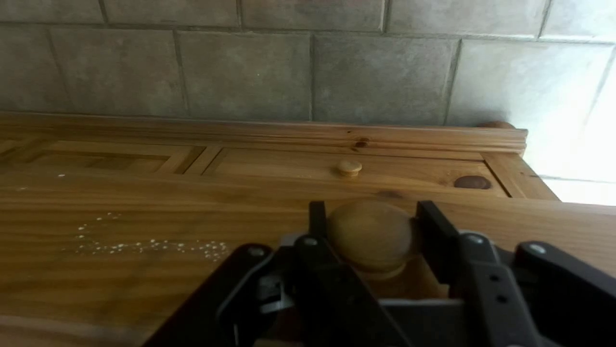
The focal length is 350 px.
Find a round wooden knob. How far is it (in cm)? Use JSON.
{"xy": [349, 167], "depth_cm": 63.0}
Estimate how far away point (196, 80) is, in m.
0.829
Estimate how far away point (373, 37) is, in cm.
74.5
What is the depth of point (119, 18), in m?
0.782
